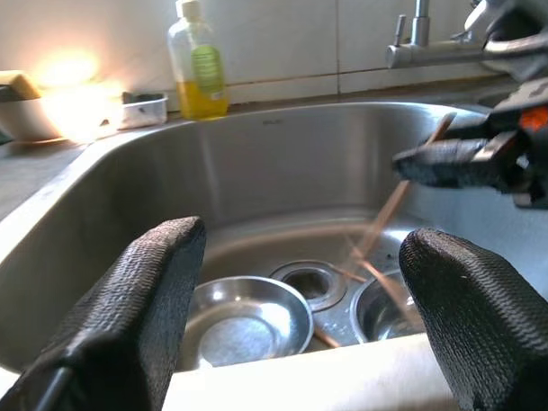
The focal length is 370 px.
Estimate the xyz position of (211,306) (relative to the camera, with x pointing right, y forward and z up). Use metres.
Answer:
(-0.074, 0.438, -0.120)

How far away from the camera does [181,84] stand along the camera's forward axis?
0.49 metres

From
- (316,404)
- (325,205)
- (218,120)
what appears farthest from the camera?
(325,205)

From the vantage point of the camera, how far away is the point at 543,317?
0.06m

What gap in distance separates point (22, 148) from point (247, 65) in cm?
32.3

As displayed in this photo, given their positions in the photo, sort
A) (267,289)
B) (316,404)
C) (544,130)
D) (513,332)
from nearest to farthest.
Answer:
1. (513,332)
2. (316,404)
3. (544,130)
4. (267,289)

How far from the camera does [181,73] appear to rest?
0.49 metres

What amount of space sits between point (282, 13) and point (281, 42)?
3.9 cm

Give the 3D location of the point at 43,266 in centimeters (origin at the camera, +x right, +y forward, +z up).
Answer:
(-15.2, 24.2, -4.0)

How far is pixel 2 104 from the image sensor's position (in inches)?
16.79

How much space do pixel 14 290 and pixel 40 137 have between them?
317mm

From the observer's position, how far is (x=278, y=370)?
0.386 feet

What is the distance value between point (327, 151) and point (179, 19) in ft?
0.89

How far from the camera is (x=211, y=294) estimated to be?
448 mm

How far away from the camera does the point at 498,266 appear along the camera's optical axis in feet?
0.23

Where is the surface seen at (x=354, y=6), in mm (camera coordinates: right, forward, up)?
(120, 532, 294)

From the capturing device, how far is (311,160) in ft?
1.82

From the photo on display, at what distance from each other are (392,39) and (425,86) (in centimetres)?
9.0

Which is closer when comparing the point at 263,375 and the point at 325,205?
the point at 263,375

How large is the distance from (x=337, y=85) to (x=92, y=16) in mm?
366

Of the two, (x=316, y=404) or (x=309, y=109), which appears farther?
(x=309, y=109)

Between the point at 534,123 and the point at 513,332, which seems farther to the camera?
the point at 534,123

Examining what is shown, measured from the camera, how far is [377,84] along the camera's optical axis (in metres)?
0.59
